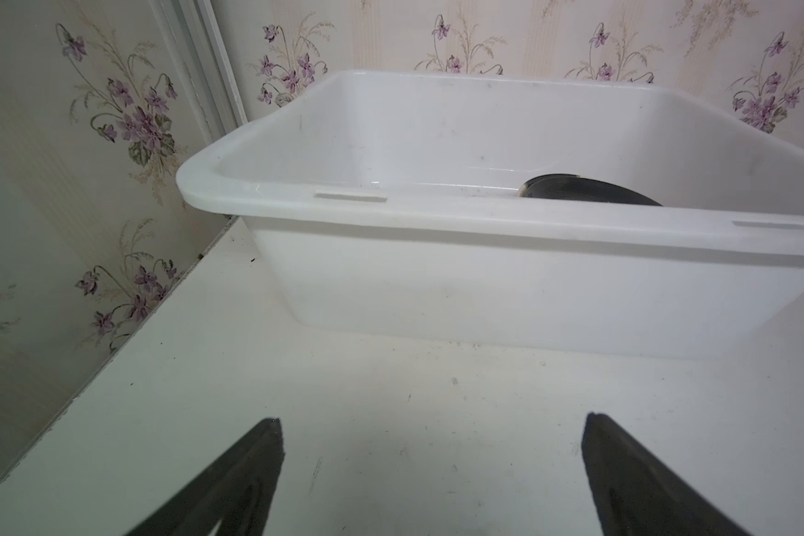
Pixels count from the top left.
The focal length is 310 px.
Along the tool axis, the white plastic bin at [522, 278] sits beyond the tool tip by 10cm.
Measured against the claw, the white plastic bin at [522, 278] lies right.
